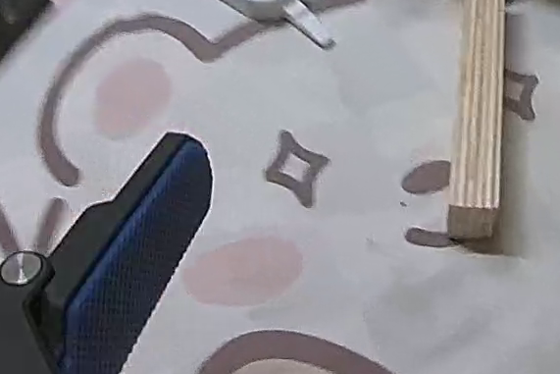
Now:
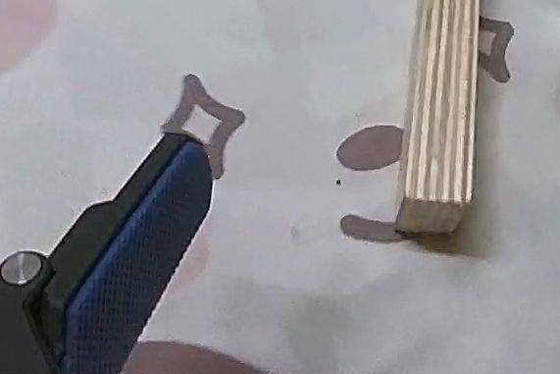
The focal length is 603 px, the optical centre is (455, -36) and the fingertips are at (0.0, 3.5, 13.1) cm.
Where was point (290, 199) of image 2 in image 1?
[366, 218]
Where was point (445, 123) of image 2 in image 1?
[478, 151]
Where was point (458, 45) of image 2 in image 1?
[487, 91]
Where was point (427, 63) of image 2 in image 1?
[464, 107]
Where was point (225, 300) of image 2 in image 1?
[316, 297]
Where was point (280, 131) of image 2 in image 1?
[356, 168]
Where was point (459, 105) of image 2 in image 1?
[489, 136]
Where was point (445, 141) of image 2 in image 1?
[478, 165]
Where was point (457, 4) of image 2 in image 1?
[485, 59]
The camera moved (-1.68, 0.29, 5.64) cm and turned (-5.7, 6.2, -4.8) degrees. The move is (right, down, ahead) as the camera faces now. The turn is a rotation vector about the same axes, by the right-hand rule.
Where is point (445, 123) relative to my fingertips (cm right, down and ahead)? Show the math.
Same point in image 1: (478, 151)
Lens distortion: small
With the camera's turn undone = (478, 151) rotated by (5.7, -6.2, 4.8) degrees = (400, 86)
Disparity in x = 400 − 445 = -45 px
Pixels from centre = 400 − 455 = -55 px
Depth = (focal length × move right − pixels from centre × move ahead) ÷ disparity = (603 × (-1.68) − (-55) × 5.64) ÷ (-45) = (-1013.04 − (-310.2)) ÷ (-45) = -702.84 ÷ (-45) = 15.6 cm
Right of the camera = (x − centre x) × depth ÷ focal length = (445 − 455) × 15.6 ÷ 603 = -0.3 cm
Down from the camera = (y − centre y) × depth ÷ focal length = (123 − (-36)) × 15.6 ÷ 603 = 4.1 cm
From the fingertips = (right, down, depth) − fingertips = (-0.3, 4.1, 15.6) − (0.0, 3.5, 13.1) = (-0.3, 0.6, 2.5) cm
Between the fingers? no
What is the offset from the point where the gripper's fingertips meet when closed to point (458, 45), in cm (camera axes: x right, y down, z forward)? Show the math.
Same point in image 1: (487, 91)
Lens distortion: small
With the camera's turn undone = (487, 91) rotated by (5.7, -6.2, 4.8) degrees = (414, 29)
Disparity in x = 414 − 458 = -44 px
Pixels from centre = 414 − 455 = -41 px
Depth = (focal length × move right − pixels from centre × move ahead) ÷ disparity = (603 × (-1.68) − (-41) × 5.64) ÷ (-44) = (-1013.04 − (-231.24)) ÷ (-44) = -781.8 ÷ (-44) = 17.8 cm
Right of the camera = (x − centre x) × depth ÷ focal length = (458 − 455) × 17.8 ÷ 603 = 0.1 cm
Down from the camera = (y − centre y) × depth ÷ focal length = (45 − (-36)) × 17.8 ÷ 603 = 2.4 cm
From the fingertips = (right, down, depth) − fingertips = (0.1, 2.4, 17.8) − (0.0, 3.5, 13.1) = (0.1, -1.1, 4.7) cm
Between the fingers? no
